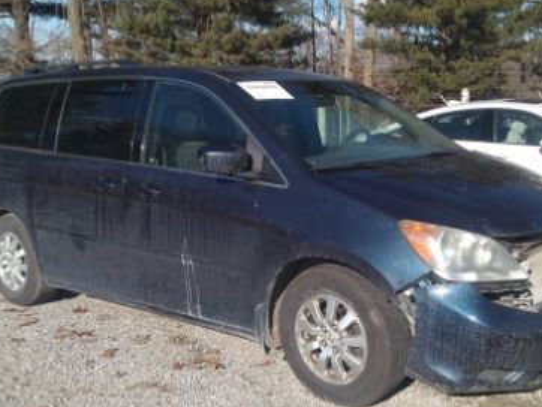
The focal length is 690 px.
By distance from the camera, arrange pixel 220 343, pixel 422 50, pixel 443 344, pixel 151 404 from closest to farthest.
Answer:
pixel 443 344
pixel 151 404
pixel 220 343
pixel 422 50

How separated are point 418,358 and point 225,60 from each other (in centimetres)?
1846

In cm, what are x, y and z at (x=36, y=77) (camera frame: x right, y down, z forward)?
(-185, -100, 558)

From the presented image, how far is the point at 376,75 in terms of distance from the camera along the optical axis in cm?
2144

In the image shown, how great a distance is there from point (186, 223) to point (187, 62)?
17347mm

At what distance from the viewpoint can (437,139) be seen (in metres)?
4.73

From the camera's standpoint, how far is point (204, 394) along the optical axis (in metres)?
3.94

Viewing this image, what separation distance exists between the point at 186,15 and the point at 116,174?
1796cm

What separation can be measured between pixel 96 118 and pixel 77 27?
11760 millimetres

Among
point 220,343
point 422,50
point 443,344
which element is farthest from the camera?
point 422,50

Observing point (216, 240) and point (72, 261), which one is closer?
point (216, 240)

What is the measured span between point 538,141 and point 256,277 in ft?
15.9

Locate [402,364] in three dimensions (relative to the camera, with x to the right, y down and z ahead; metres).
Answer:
(0.64, 0.79, 3.33)

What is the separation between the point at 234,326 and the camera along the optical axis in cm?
406

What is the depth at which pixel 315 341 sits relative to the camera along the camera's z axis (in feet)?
12.0

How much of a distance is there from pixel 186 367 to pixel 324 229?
57.1 inches

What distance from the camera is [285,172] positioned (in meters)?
3.78

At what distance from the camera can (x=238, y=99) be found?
412cm

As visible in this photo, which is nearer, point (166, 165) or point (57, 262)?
point (166, 165)

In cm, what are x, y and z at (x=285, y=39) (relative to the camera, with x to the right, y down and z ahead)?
(46, -515, 2167)

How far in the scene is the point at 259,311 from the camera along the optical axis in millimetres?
3850

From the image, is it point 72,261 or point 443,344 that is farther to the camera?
point 72,261

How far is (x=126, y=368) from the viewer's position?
4.35m
